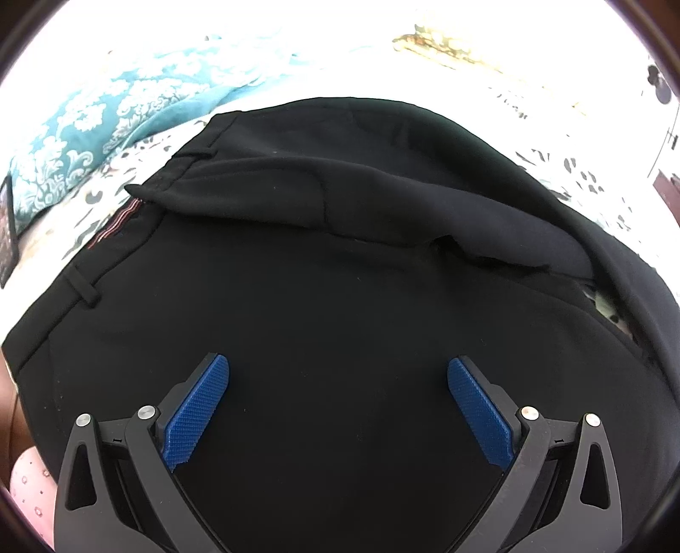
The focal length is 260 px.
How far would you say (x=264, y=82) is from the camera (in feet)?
1.269

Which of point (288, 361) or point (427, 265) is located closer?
point (288, 361)

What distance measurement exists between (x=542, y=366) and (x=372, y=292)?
9.7 cm

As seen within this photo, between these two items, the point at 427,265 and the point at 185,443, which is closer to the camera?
the point at 185,443

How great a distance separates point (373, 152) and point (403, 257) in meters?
0.097

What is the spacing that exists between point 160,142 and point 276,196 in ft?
0.926

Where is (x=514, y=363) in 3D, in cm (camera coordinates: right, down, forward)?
(8.4, 3.9, 9.8)

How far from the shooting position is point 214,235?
0.143m

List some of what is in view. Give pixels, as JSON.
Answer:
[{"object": "leaf-printed bedsheet", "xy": [587, 175]}, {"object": "teal patterned blanket", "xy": [85, 128]}]

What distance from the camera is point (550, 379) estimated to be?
3.70 inches

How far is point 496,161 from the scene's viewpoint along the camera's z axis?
0.141 meters

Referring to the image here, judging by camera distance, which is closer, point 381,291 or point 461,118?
point 381,291

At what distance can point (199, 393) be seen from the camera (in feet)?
0.258

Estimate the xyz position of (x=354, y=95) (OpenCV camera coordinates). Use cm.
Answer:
(2.9, -29.9, 34.5)

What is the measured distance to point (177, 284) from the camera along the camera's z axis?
0.404ft

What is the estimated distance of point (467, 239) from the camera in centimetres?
12.6

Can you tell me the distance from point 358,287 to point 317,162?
0.263 ft

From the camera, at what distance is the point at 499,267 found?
131 millimetres
